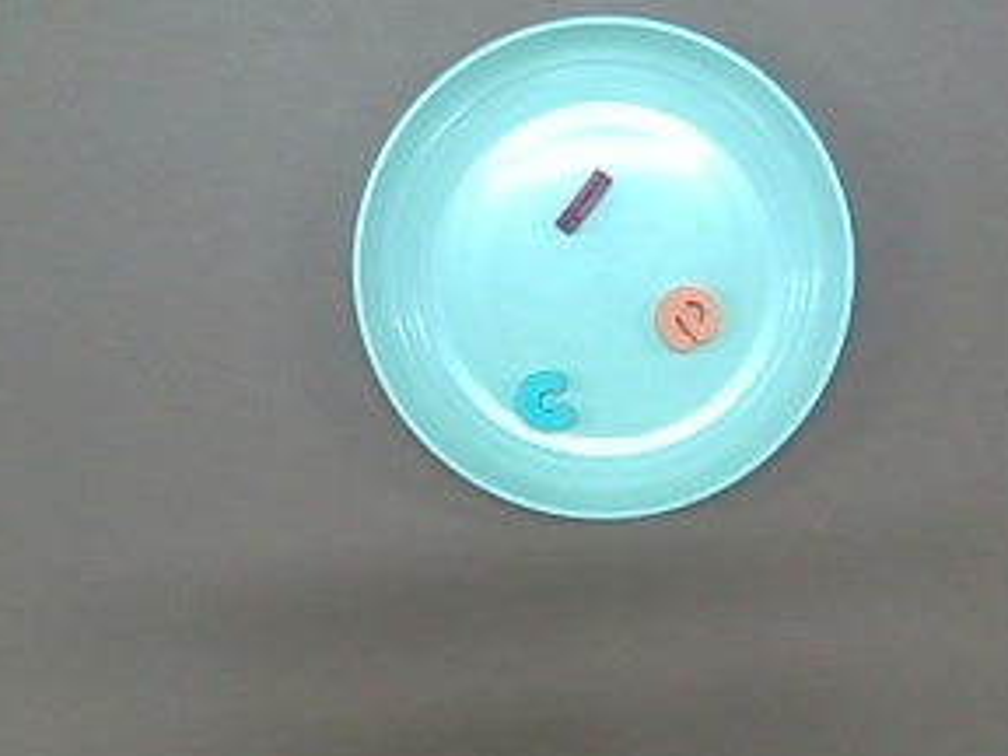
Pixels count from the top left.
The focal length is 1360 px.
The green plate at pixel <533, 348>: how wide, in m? about 0.196 metres
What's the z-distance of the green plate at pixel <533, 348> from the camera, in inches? about 21.8 inches
